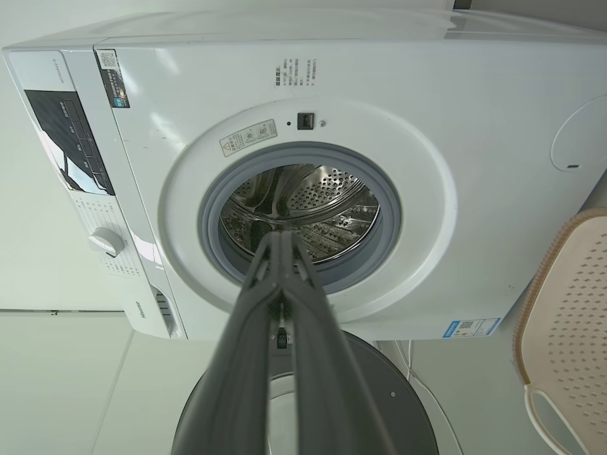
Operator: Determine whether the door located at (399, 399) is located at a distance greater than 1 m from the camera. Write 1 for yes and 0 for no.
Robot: 0
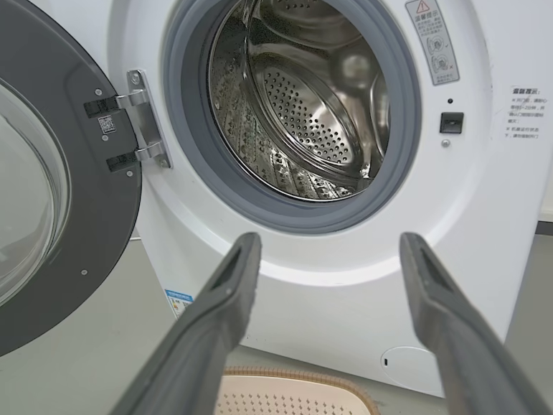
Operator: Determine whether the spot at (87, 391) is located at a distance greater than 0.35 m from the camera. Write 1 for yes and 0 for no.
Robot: 1
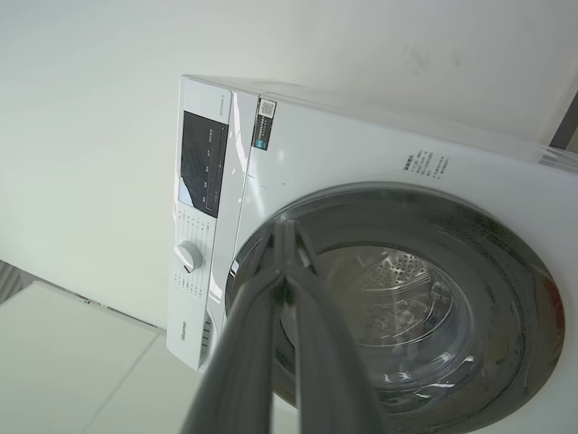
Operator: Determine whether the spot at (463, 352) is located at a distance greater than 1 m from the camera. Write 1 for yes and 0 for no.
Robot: 0
